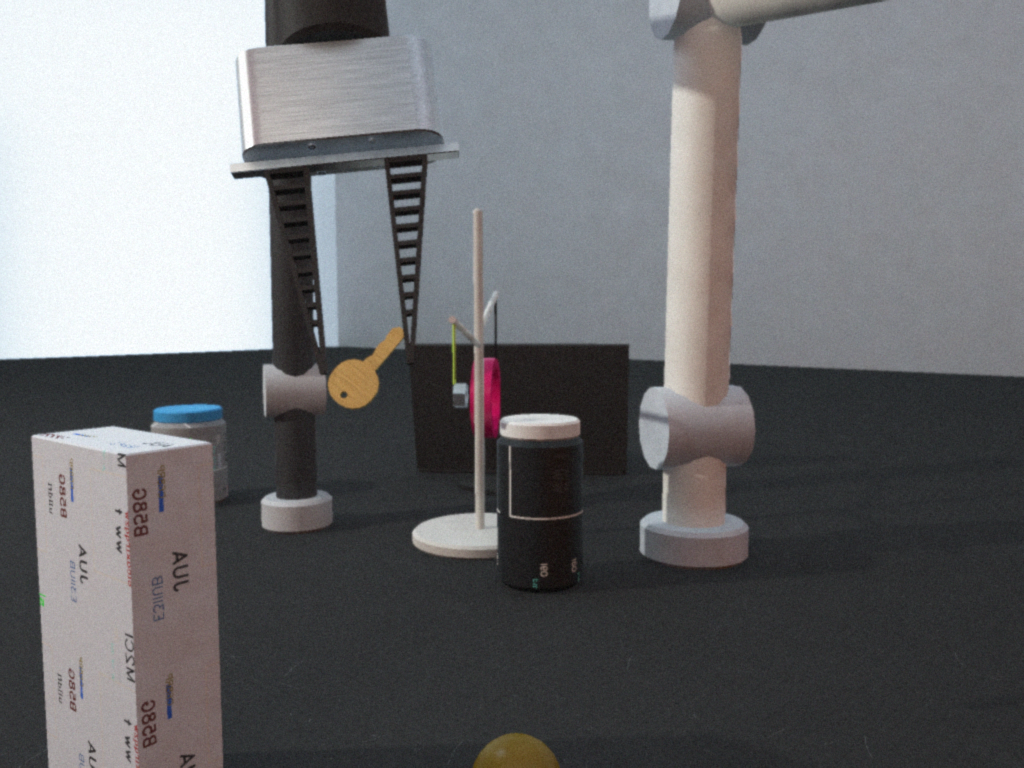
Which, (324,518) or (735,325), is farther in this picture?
(735,325)

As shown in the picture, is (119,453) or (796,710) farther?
(796,710)

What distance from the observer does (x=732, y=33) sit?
752 mm

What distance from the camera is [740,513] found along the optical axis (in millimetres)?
1005

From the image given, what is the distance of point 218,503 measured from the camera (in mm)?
1065

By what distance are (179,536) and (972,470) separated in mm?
1226

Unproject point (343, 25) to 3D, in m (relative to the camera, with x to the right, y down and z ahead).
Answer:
(-0.096, -0.203, 0.480)

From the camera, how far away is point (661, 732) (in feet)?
1.585

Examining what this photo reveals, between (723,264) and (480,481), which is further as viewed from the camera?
(480,481)

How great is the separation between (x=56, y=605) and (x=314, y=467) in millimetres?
534

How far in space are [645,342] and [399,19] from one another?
272.9cm

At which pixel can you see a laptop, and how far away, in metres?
[525,389], 1.206 metres

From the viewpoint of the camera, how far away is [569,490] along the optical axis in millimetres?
718

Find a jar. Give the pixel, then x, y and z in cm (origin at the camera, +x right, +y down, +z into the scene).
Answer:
[540,502], at (2.4, 9.9, 71.0)

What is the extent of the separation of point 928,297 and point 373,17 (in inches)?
127.39

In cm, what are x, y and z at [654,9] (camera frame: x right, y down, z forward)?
(13.3, -34.9, 78.9)

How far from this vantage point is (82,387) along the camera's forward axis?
273.5cm

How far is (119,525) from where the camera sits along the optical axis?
362mm

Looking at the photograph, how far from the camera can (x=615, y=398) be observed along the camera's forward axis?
1.198 meters
